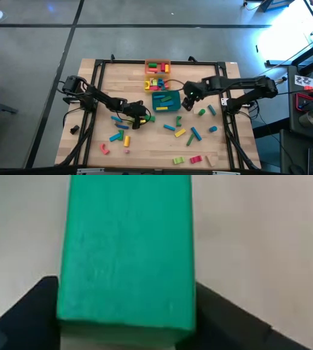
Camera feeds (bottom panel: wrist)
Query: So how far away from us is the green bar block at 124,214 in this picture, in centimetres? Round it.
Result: The green bar block at 124,214 sits about 9 cm away.
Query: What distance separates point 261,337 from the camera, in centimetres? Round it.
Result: The depth is 8 cm.
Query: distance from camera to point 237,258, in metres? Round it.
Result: 0.14 m.
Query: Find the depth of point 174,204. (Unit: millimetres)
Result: It's about 89 mm away.
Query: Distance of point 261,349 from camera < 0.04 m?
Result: No
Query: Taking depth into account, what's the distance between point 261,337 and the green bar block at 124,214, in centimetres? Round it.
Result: I get 4 cm.
